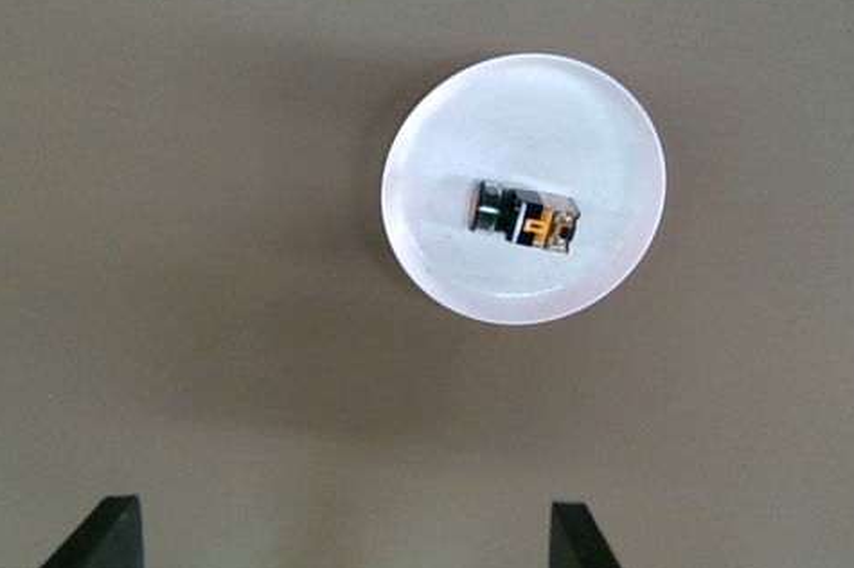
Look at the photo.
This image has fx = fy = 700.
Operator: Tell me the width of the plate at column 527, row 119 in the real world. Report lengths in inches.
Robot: 7.3 in.
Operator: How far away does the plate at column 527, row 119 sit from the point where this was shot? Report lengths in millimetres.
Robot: 449 mm.
